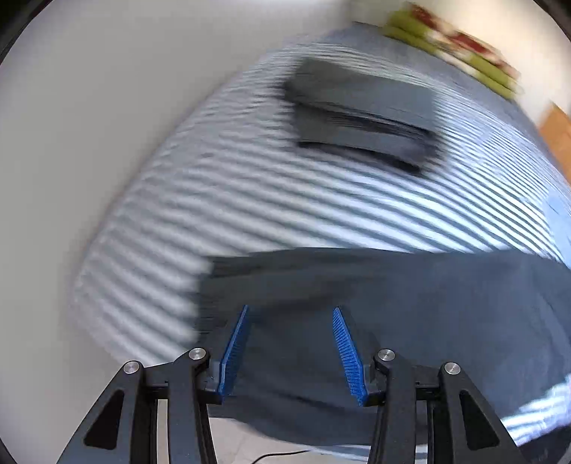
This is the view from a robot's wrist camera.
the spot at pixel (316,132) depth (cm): 32.1
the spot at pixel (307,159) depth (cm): 32.2
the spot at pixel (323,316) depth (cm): 21.7
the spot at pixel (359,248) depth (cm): 25.7
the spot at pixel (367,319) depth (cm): 21.8
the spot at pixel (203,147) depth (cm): 33.8
